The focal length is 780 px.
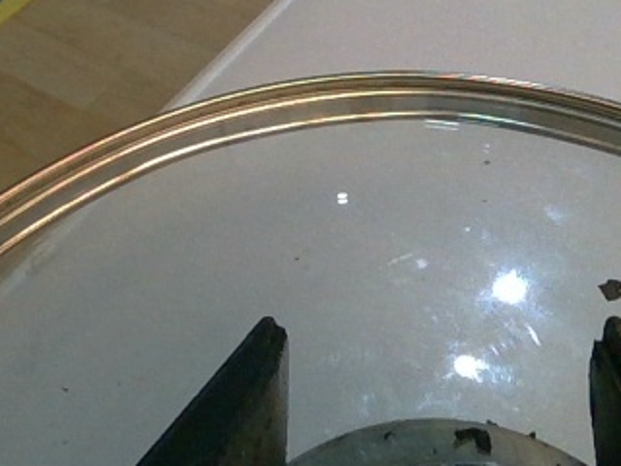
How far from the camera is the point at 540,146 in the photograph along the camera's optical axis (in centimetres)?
18.2

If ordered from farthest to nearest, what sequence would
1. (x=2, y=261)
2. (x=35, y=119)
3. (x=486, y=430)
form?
(x=35, y=119) → (x=2, y=261) → (x=486, y=430)

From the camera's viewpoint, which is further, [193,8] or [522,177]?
[193,8]

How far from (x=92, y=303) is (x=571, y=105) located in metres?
0.119

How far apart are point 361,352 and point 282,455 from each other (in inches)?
4.08

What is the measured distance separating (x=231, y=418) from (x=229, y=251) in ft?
0.359

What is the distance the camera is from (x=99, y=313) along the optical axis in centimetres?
18.0

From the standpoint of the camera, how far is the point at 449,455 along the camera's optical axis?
8.4 centimetres

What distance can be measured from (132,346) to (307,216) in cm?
5.1

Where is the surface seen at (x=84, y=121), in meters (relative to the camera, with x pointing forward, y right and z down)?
(1.440, -0.412, -0.206)

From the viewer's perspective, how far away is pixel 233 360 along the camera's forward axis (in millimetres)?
90

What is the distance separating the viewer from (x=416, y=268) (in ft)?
0.627

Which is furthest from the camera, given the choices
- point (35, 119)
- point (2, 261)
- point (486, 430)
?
point (35, 119)

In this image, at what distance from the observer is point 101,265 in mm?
180

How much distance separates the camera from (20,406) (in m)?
0.174

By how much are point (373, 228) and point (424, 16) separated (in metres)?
0.228

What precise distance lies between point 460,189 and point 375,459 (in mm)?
110

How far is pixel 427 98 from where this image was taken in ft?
0.600

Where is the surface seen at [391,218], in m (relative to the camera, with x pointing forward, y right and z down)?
(0.190, 0.020, -0.004)

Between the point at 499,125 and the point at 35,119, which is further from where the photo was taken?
the point at 35,119

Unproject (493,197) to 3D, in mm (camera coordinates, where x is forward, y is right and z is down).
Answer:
(185, 45, -9)

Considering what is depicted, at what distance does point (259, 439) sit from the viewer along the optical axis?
0.081 meters

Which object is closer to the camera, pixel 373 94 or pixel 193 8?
pixel 373 94
